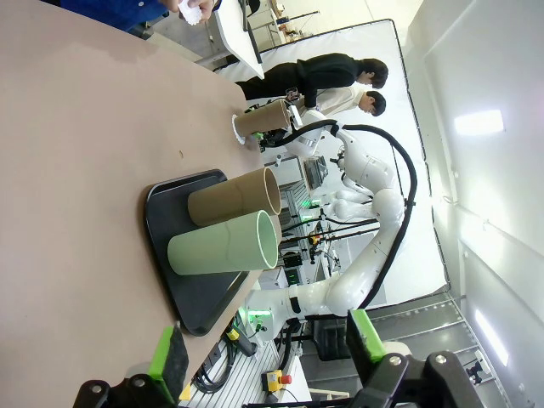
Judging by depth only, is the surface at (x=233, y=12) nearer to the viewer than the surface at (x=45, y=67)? no
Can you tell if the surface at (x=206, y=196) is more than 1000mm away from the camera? no
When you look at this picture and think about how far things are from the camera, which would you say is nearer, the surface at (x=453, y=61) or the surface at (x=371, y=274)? the surface at (x=371, y=274)
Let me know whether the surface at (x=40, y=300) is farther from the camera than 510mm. no
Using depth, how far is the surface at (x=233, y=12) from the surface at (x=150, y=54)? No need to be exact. roughly 1075mm
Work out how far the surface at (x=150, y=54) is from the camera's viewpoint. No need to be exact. roughly 522mm
